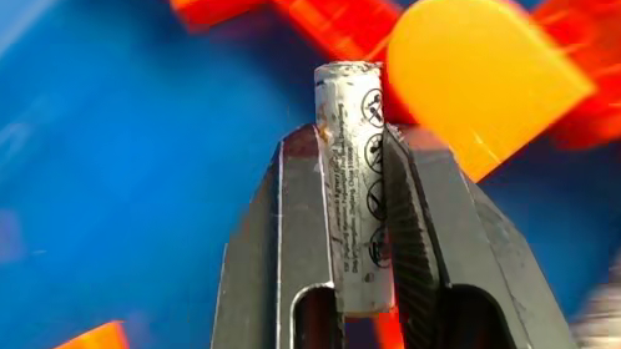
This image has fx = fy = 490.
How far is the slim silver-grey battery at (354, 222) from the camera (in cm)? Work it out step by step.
True size ~ 4.7 cm
Edge pixels: (346, 63), (360, 314)
Size in the image = sqrt((360 - 346)**2 + (314 - 63)**2) = 251 px
Depth = focal length * true size / size in the image = 490 * 4.7 / 251 = 9.2 cm
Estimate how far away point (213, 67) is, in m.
0.13
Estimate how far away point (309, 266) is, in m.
0.06
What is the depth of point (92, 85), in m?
0.13
